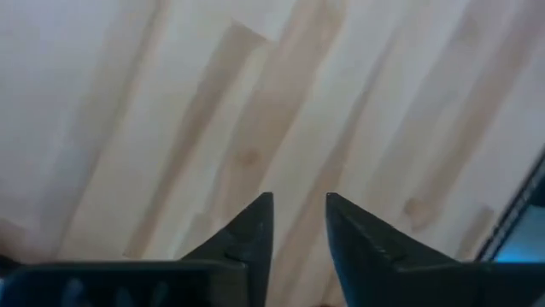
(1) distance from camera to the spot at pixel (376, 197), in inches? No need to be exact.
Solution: 10 in
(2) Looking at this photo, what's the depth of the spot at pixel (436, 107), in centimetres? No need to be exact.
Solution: 25 cm
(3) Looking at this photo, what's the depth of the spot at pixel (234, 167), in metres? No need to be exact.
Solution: 0.25 m
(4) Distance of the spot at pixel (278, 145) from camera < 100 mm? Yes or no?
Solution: no
